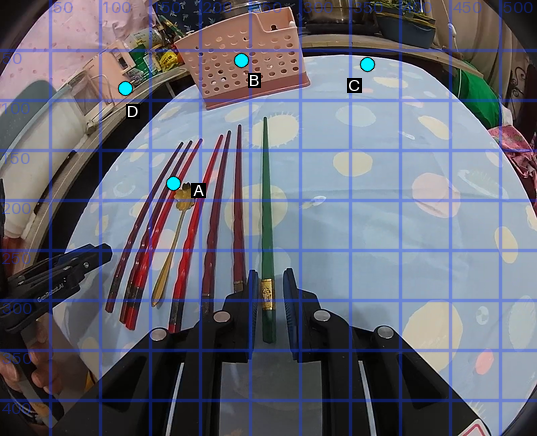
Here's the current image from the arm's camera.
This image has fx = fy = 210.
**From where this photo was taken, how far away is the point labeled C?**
309 mm

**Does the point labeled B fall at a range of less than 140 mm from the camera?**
no

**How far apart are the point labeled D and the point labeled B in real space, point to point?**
618 mm

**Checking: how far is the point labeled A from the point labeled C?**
446 mm

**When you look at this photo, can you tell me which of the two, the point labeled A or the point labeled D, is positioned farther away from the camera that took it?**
the point labeled D

